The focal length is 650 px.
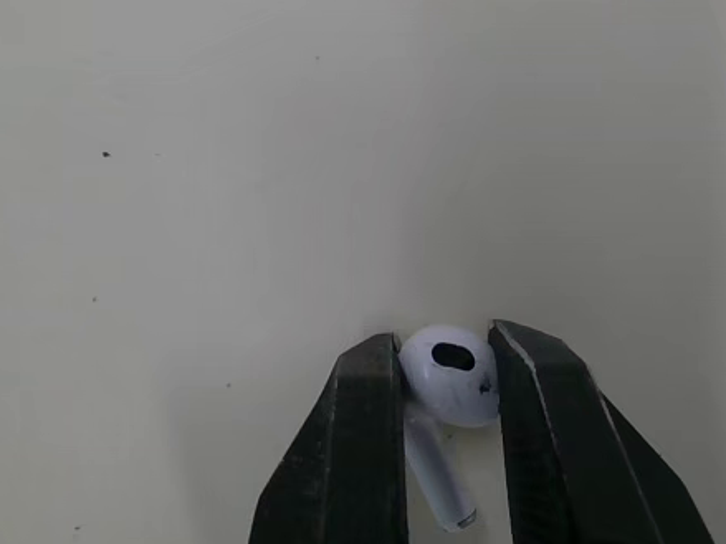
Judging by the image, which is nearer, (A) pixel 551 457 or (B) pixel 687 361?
(A) pixel 551 457

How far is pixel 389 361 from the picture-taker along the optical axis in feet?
0.28

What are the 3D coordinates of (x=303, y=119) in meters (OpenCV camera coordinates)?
(-0.009, -0.023, 0.099)

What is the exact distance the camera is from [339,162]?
0.10 metres

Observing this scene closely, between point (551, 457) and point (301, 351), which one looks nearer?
point (551, 457)

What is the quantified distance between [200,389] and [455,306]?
0.04 metres

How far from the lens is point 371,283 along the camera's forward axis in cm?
10.0

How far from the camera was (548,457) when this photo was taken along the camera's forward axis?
0.07 meters

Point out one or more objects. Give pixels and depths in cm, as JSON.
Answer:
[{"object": "white earbud", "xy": [447, 377], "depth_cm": 9.4}]

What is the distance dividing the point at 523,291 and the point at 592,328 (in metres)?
0.01

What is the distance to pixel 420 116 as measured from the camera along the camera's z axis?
0.10 m

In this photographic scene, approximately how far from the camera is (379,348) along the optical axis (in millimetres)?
93

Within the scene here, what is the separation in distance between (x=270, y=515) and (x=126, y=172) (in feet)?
0.19

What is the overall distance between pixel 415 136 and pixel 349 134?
1.0 cm

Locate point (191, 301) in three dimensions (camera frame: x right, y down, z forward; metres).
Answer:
(-0.026, 0.005, 0.101)

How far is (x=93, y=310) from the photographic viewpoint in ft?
0.33

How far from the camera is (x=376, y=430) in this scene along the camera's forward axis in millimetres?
72

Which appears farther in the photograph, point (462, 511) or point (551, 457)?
point (462, 511)
